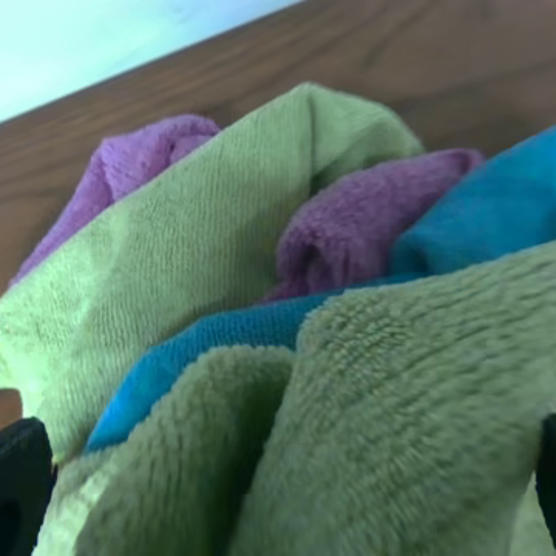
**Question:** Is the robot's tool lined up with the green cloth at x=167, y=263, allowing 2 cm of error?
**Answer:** no

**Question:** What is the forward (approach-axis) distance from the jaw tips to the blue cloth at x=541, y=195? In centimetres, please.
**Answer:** 7.2

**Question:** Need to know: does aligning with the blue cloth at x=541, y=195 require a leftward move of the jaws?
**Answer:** no

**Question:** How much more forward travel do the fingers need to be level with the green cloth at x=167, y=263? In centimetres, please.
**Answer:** 8.7

